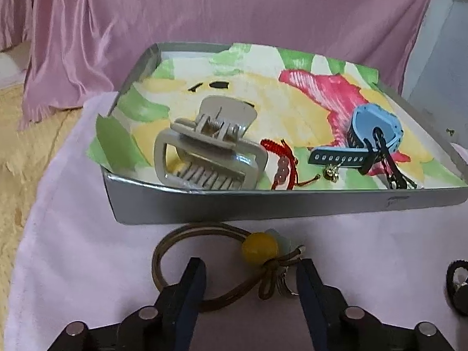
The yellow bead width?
0.017m.

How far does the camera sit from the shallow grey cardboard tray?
0.117m.

